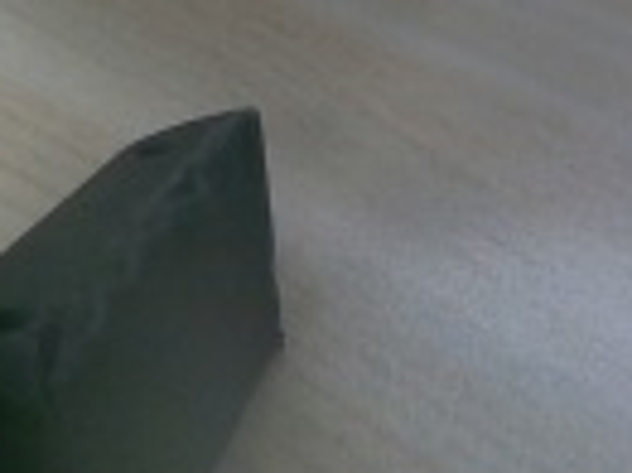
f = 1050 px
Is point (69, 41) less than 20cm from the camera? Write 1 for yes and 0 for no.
1

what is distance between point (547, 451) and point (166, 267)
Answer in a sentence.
It's about 4.3cm.

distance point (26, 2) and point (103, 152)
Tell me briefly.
Straight line: 2.4cm.

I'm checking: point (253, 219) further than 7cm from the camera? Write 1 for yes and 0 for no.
1

